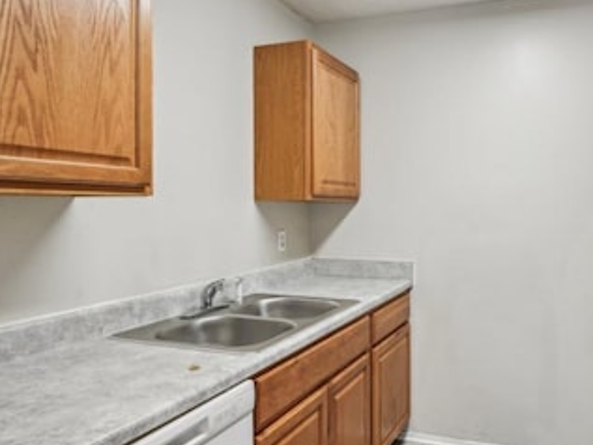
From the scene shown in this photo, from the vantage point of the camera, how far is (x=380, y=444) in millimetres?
2448

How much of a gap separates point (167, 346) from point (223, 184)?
966mm

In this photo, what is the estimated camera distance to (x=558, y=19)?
2435mm

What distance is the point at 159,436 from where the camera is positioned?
46.9 inches

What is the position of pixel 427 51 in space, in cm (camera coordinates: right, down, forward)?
(76, -98, 280)

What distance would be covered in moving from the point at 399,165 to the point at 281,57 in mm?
890

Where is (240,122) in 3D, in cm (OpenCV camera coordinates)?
(-25, -49, 256)

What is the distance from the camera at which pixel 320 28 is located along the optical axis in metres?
3.13

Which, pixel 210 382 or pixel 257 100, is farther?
pixel 257 100

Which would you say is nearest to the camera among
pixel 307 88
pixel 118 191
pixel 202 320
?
pixel 118 191

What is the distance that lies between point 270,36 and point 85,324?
67.7 inches

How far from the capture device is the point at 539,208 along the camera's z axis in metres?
2.51

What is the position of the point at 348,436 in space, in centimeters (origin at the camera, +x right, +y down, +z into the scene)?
(23, 88, 211)

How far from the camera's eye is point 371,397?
7.66ft

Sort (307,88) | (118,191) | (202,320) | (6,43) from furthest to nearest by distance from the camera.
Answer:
(307,88) > (202,320) > (118,191) > (6,43)

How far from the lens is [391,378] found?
102 inches

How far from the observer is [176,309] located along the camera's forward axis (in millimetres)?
2185

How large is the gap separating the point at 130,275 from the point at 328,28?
6.33ft

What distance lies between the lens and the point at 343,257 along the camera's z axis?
10.1 ft

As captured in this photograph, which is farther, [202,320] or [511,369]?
[511,369]

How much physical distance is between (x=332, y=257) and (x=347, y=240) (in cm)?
14

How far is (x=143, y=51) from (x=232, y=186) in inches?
40.6

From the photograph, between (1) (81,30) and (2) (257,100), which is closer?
(1) (81,30)
